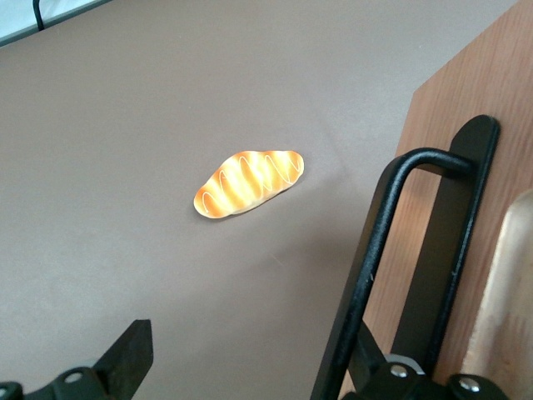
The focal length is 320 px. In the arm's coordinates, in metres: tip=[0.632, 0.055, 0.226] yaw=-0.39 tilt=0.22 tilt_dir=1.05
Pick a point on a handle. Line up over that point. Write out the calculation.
Handle: at (372, 242)
Going straight down, the gripper lands at: (252, 259)
Error right in the picture ≈ 0.051 m
Error up in the picture ≈ 0.035 m
Picture right, in the arm's axes = (cos(yaw), sin(yaw)) = (cos(-0.39), sin(-0.39)) = (0.925, -0.380)
Picture up, in the arm's axes = (-sin(yaw), cos(yaw)) = (0.380, 0.925)
Move = error right * picture right + error up * picture up = 0.051 * (0.925, -0.380) + 0.035 * (0.380, 0.925) = (0.060, 0.013) m
Goal = tip + move = (0.632, 0.055) + (0.060, 0.013) = (0.692, 0.068) m
Distance to move = sqrt(0.060^2 + 0.013^2) = 0.061 m
Lined up already (within 0.02 m)? 0.061 >= 0.02, so no
